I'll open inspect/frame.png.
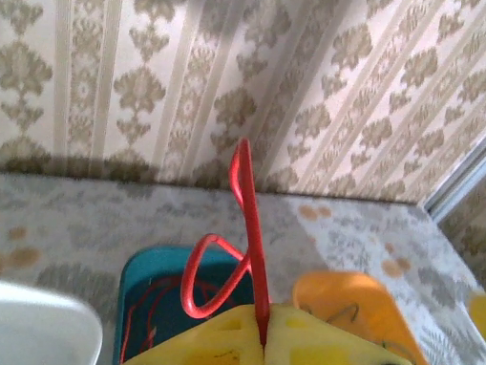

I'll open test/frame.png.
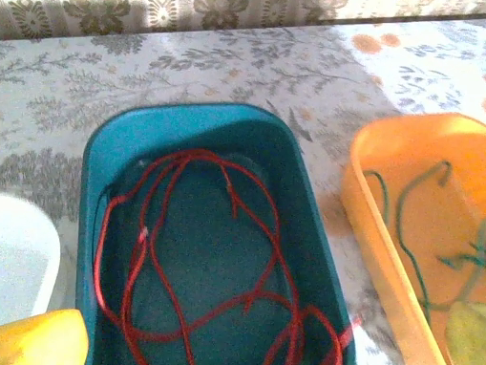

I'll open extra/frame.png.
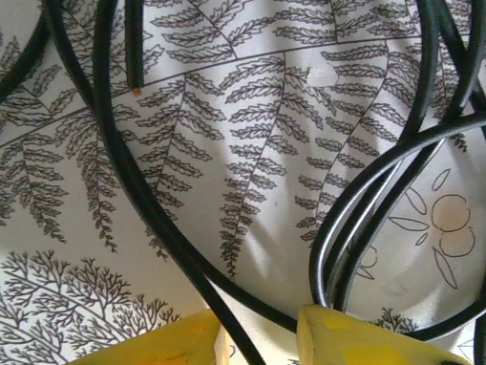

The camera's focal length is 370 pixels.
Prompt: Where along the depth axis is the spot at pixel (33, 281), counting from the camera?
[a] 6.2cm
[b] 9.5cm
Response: b

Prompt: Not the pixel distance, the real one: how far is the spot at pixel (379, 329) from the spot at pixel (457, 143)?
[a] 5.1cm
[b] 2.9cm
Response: a

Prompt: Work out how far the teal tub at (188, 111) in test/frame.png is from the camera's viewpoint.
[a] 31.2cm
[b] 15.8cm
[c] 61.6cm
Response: a

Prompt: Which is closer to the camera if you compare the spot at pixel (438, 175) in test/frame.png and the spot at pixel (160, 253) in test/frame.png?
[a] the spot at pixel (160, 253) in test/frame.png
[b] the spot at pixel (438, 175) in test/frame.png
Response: a

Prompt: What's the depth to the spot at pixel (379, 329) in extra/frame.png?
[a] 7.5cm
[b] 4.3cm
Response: a

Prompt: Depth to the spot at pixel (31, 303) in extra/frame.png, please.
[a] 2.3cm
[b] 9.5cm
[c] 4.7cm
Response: b

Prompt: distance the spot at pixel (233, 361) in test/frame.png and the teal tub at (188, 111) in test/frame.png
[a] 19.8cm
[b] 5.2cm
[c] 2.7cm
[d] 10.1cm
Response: a

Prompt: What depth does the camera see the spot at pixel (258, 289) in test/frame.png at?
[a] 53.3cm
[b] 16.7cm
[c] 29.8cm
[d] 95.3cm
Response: c

